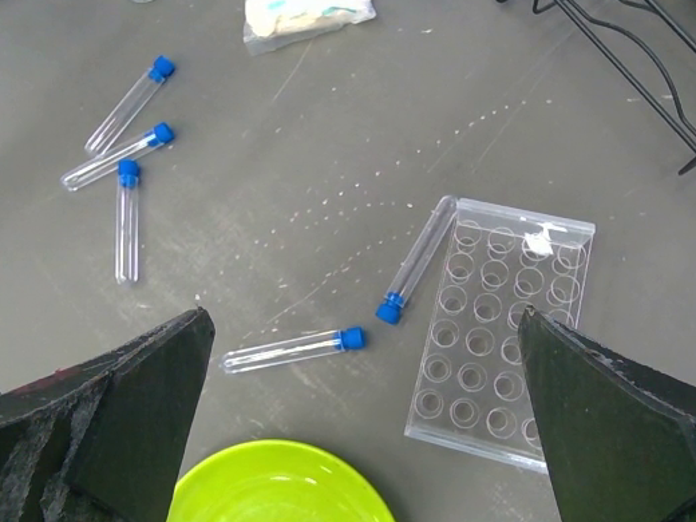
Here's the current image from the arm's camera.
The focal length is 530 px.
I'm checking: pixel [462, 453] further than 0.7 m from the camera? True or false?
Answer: false
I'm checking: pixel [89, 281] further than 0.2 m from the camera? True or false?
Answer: true
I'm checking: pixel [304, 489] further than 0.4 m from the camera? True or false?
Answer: false
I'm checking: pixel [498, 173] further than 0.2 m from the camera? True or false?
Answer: true
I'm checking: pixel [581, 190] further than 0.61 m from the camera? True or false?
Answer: false
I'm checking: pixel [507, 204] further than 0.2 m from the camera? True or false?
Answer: true
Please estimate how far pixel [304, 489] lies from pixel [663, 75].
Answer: Close to 0.339 m.
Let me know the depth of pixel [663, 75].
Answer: About 0.324 m.
